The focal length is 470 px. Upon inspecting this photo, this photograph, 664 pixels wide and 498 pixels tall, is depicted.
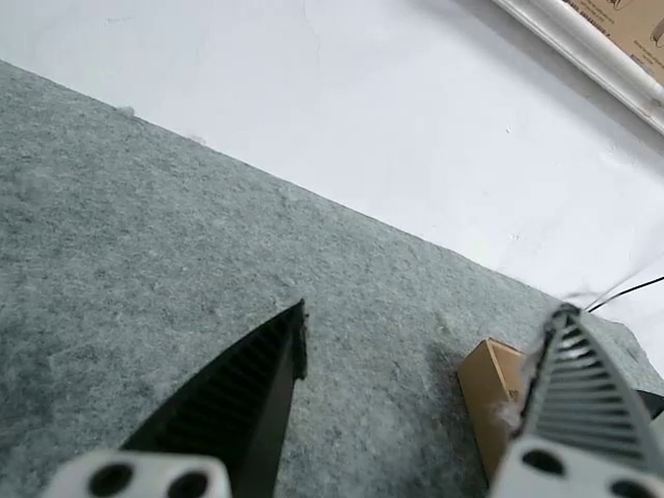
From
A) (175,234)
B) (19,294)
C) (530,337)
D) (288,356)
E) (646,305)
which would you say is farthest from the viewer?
(646,305)

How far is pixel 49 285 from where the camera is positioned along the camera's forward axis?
24.8 cm

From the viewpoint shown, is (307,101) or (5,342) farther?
(307,101)

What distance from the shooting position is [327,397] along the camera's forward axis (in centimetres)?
29.3

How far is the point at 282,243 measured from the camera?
1.331 ft

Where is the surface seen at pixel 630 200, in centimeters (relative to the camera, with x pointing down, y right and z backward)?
(-6.3, 38.4, -60.3)

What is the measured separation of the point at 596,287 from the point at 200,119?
60.8 centimetres

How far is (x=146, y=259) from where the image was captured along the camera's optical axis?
301mm

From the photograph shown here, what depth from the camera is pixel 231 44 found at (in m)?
0.408

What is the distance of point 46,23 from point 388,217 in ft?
1.238

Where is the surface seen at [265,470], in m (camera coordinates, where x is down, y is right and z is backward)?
(0.043, -0.013, -0.091)

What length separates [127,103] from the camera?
427 millimetres

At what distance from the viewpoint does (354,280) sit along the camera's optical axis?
423mm

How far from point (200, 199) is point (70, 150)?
0.326ft

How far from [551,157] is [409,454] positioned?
0.397m

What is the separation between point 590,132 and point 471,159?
0.454 ft

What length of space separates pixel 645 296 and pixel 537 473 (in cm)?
80.7

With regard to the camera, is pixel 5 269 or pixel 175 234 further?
pixel 175 234

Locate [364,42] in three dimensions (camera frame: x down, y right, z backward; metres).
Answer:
(-0.188, 0.030, -0.424)

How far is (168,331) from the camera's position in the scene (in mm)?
266

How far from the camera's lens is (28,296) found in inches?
9.31

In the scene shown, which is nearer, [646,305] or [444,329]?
[444,329]

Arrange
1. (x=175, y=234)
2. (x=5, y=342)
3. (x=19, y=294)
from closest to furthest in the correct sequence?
(x=5, y=342) → (x=19, y=294) → (x=175, y=234)
